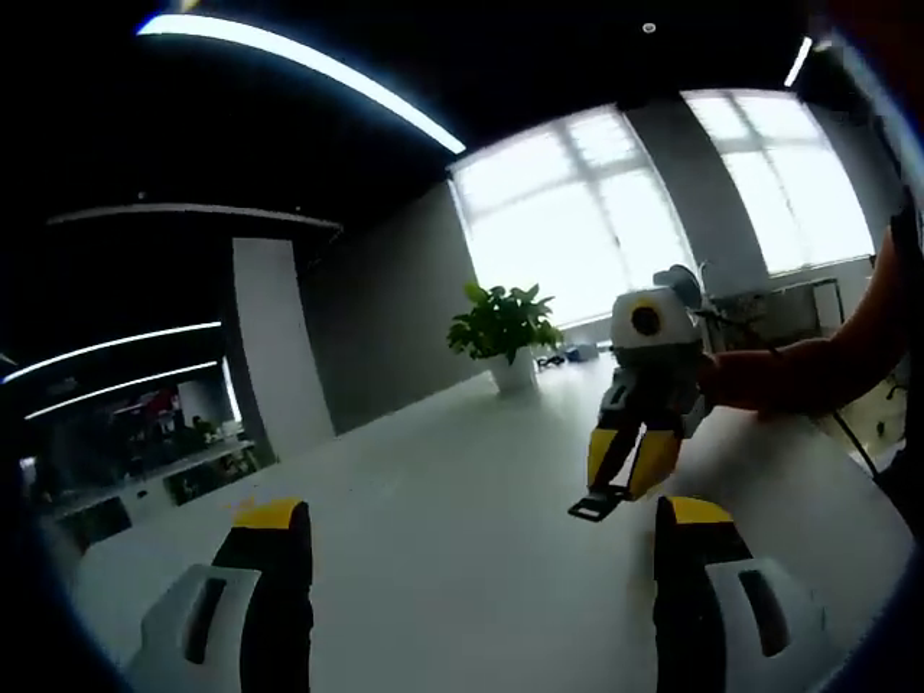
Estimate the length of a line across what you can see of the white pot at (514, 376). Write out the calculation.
True size ~ 12.3 cm
Opposite edges: (493, 376), (532, 366)
Apparent size = sqrt((532 - 493)**2 + (376 - 366)**2) = 40 px
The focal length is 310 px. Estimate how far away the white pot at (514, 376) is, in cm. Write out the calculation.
Depth = focal length * true size / apparent size = 310 * 12.3 / 40 = 95.3 cm
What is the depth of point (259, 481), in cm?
56.0
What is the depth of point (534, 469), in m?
0.356
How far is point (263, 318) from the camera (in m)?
2.106
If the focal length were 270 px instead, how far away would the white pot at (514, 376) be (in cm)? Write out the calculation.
Depth = focal length * true size / apparent size = 270 * 12.3 / 40 = 83.0 cm
